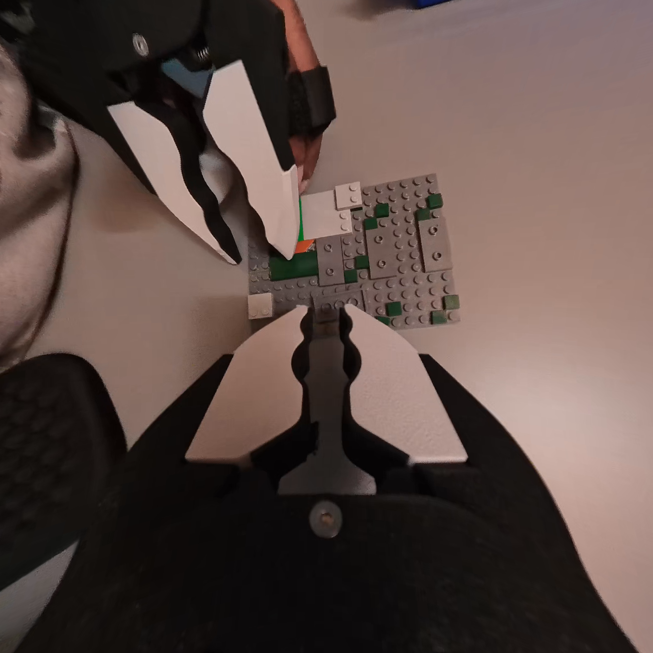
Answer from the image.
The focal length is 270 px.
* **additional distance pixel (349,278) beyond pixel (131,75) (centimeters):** 6.1
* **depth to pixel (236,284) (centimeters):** 19.0
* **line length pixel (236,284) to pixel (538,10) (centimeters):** 27.1
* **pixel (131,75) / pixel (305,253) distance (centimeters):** 11.1
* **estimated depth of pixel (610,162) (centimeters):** 16.1
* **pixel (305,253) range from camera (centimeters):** 18.2
